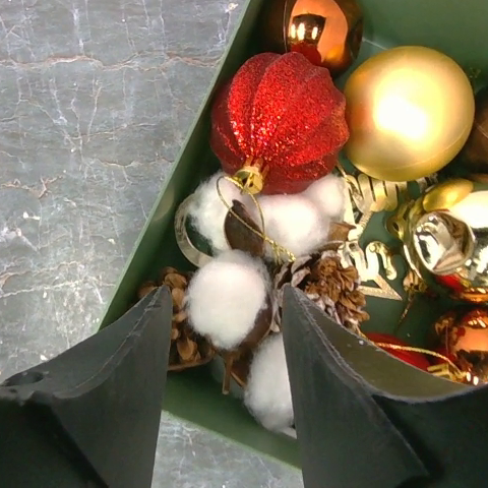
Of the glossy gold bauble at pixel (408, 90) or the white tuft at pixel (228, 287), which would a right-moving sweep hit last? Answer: the glossy gold bauble
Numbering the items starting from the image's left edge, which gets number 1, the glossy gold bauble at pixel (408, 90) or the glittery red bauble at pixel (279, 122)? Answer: the glittery red bauble
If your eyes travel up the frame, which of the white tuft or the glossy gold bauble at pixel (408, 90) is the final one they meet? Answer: the glossy gold bauble
